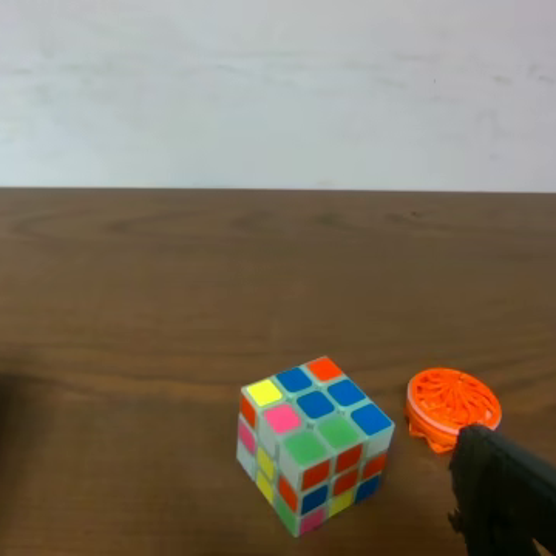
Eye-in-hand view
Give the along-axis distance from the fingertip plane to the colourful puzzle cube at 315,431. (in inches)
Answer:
Roughly 4.4 inches.
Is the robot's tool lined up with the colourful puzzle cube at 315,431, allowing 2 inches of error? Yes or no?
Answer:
No
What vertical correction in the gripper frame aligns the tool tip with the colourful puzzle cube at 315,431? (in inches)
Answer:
Down by 3.6 inches.
